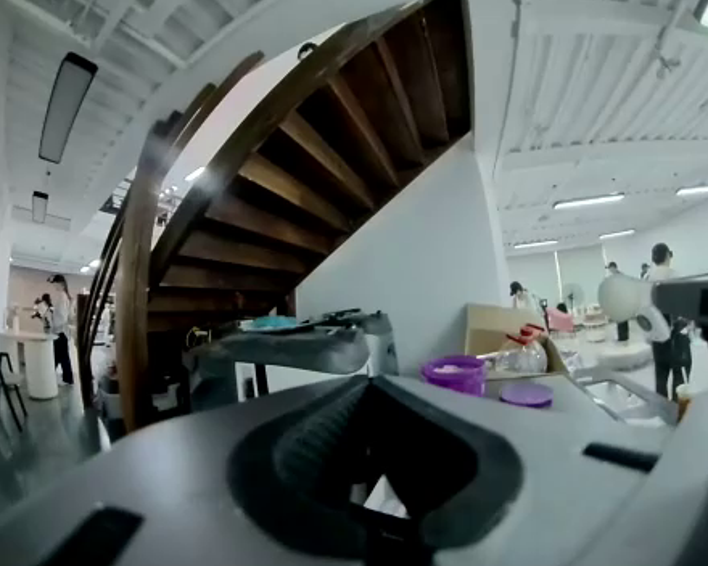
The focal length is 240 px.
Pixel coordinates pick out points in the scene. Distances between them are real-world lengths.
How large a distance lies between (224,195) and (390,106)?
1001 millimetres

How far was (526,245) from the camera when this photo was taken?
15.781 feet

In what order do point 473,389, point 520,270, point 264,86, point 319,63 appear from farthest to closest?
point 520,270, point 264,86, point 319,63, point 473,389

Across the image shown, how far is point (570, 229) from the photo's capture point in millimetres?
4054

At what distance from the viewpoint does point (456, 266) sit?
1741mm

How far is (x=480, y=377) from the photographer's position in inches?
20.39

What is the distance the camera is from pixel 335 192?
5.100 feet

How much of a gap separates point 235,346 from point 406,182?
164.4 cm

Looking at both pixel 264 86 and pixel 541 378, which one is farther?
pixel 264 86

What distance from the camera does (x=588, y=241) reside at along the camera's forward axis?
3943 millimetres

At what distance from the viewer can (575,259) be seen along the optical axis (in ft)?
14.911

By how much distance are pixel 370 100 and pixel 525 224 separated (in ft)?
14.237

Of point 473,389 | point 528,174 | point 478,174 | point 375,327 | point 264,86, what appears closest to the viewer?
point 473,389

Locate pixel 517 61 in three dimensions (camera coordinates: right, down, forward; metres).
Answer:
(0.853, -1.147, 0.803)

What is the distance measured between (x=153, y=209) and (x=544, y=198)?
4789 millimetres

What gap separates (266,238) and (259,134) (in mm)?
733

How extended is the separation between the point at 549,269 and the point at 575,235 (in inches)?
41.85

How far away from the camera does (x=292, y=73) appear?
0.794 metres

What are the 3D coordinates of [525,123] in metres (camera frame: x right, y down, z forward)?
(1.493, -1.372, 1.551)

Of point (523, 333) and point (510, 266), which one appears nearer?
point (523, 333)

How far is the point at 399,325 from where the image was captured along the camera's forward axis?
6.189ft

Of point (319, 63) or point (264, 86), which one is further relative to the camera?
point (264, 86)

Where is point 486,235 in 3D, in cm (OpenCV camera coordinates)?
(100.9, -34.8, 166.7)
